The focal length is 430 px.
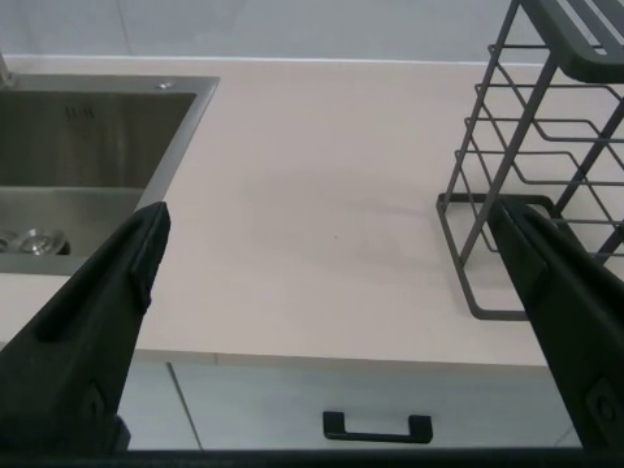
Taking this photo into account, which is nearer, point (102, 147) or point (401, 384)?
point (401, 384)

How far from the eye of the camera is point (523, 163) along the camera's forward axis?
494 mm

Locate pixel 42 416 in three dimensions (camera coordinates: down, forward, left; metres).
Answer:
(0.028, 0.063, 0.041)

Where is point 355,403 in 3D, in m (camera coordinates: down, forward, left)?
(0.137, 0.343, -0.035)

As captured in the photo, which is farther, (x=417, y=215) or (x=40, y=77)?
(x=40, y=77)

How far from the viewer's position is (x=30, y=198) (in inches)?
25.98

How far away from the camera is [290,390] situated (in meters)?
0.330

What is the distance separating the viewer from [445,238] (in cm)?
39.3

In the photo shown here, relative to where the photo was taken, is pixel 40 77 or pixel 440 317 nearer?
pixel 440 317

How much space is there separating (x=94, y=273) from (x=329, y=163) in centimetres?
40.5

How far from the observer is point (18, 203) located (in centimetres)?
65.0

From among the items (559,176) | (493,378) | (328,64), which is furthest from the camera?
(328,64)

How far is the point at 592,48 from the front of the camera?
22.3 centimetres

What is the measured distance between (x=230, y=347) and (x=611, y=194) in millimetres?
420

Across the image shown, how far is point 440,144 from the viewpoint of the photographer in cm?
52.0

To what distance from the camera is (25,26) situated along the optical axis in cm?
67.7

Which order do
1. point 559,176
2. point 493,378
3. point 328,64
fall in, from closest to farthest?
point 493,378 < point 559,176 < point 328,64

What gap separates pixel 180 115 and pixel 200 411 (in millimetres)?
426

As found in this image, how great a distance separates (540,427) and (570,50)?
314 mm

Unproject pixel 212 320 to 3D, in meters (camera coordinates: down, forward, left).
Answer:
(0.065, 0.315, 0.074)

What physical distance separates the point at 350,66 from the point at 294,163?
12.03 inches

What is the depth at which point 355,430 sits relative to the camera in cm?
38.2

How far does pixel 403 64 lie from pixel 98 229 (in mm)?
550
